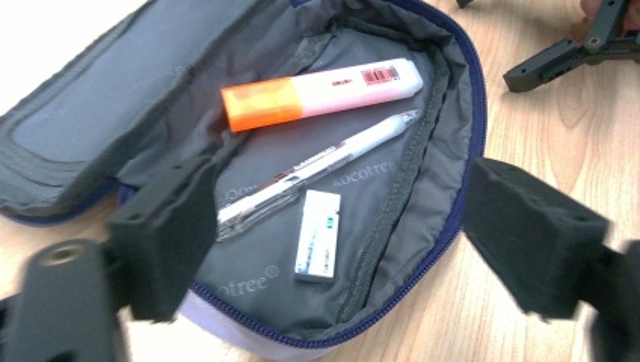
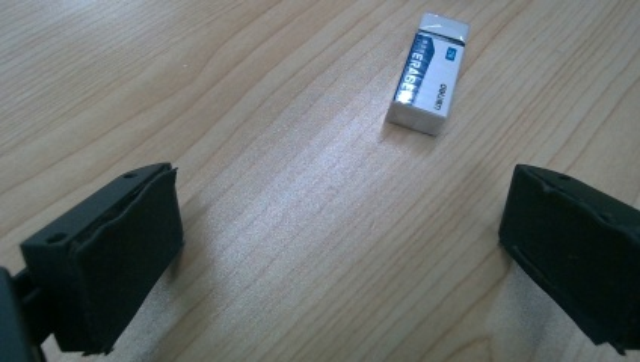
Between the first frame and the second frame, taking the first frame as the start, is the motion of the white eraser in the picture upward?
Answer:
yes
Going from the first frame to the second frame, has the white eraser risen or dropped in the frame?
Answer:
risen
